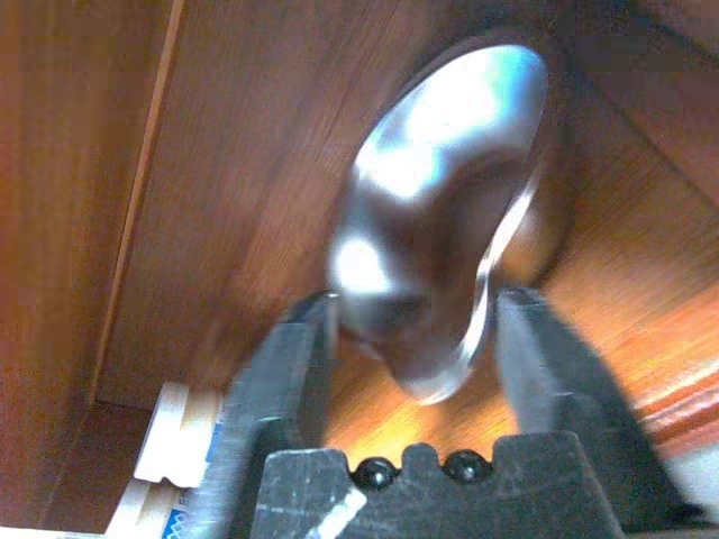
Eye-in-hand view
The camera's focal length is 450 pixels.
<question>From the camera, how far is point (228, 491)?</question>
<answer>6.8 centimetres, roughly.</answer>
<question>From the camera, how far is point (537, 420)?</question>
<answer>8.3 centimetres, roughly.</answer>
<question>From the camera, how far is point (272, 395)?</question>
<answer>7.7 centimetres, roughly.</answer>
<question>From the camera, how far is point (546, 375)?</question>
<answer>7.9 centimetres, roughly.</answer>
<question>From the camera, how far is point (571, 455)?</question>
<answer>6.0 centimetres, roughly.</answer>
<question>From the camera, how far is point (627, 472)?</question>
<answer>6.6 centimetres, roughly.</answer>
